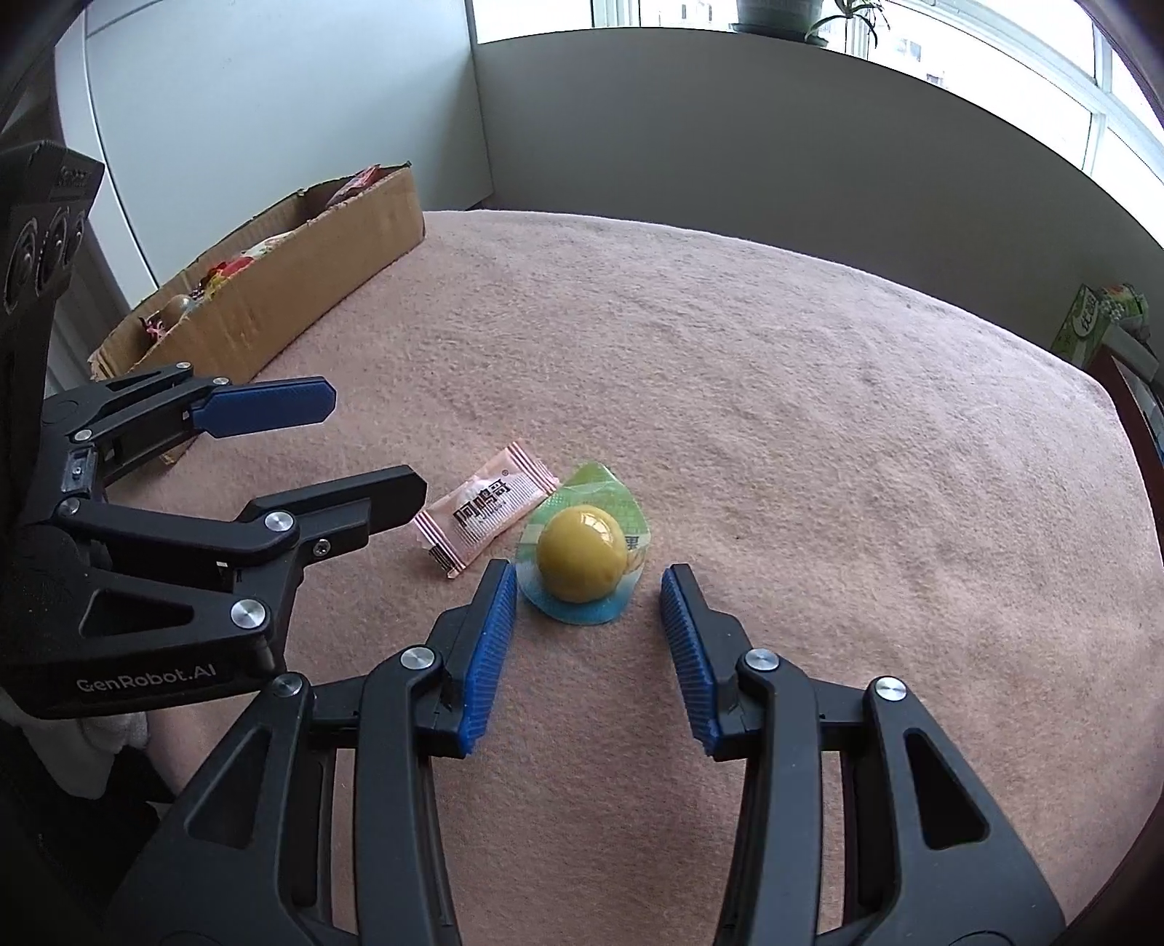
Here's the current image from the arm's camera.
the pink blanket at pixel 879,477 camera distance (millimetres)	143
the cardboard box at pixel 264,307 camera distance (millimetres)	195
the yellow ball at pixel 583,543 camera distance (millimetres)	115
the yellow ball at pixel 583,543 real width (millimetres)	24
range the cardboard box at pixel 264,307 to the yellow ball at pixel 583,543 (millimetres)	224
